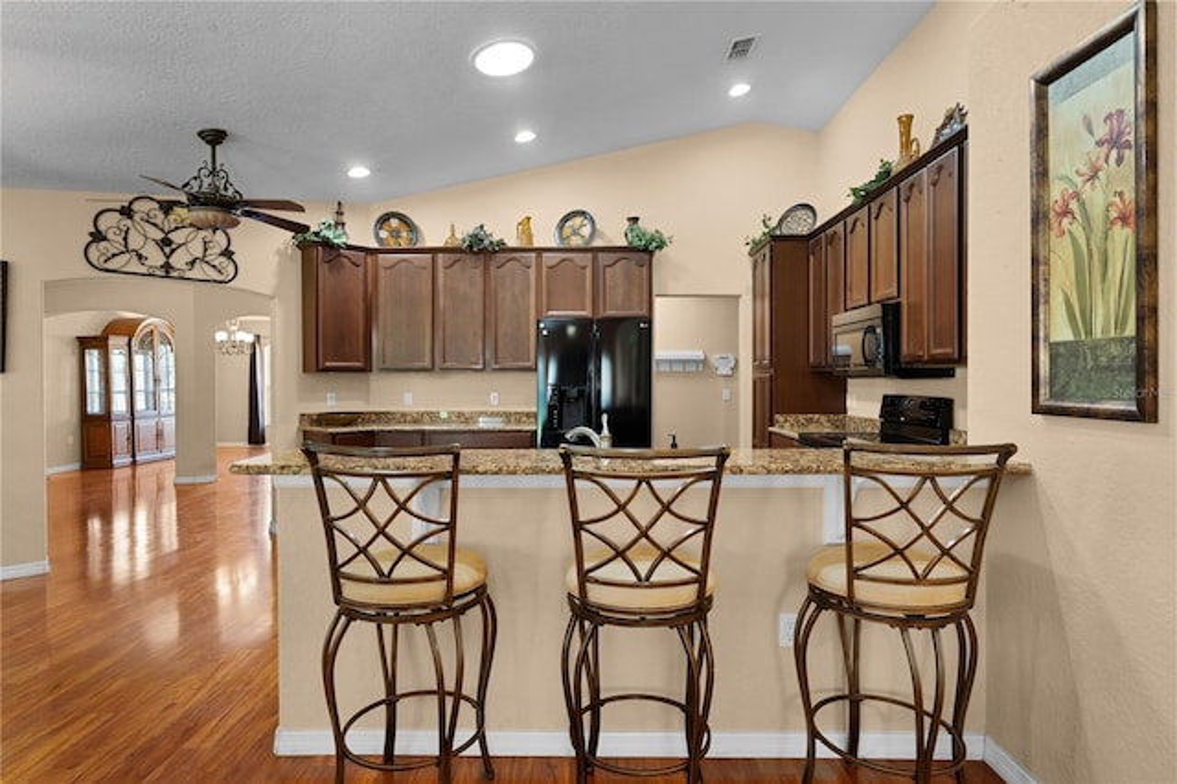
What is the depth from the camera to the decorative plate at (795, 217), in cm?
503.9
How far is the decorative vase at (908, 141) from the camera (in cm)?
338.9
